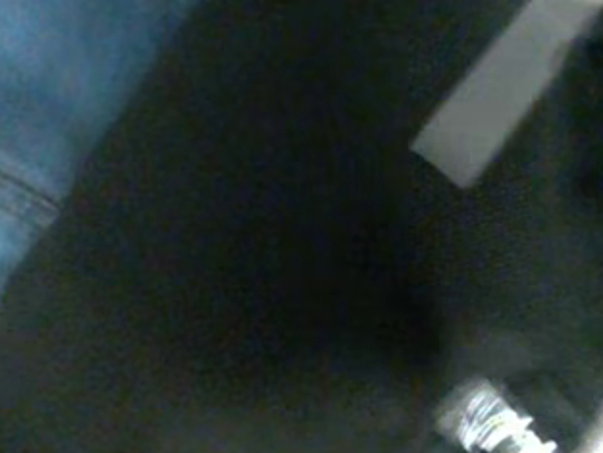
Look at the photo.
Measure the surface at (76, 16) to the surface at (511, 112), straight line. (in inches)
4.7 inches
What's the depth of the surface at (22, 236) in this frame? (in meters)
0.180 meters
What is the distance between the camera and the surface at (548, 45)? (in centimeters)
12.1 centimeters
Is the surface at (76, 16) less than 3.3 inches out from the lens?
no
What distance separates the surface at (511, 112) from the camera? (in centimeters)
11.9 centimeters
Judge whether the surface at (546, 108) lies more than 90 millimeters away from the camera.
yes
